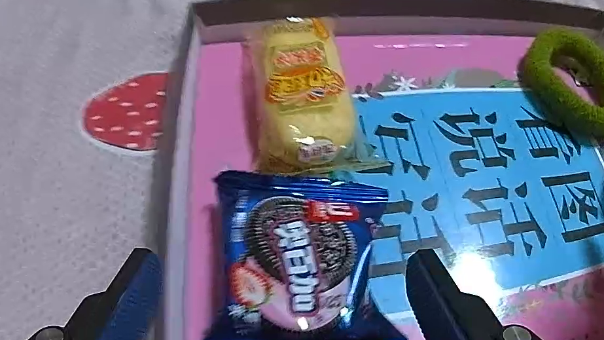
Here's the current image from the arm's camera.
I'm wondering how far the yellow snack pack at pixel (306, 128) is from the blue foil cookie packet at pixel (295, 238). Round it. Close to 2 inches.
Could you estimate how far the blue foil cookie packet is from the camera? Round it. 6 inches from the camera.
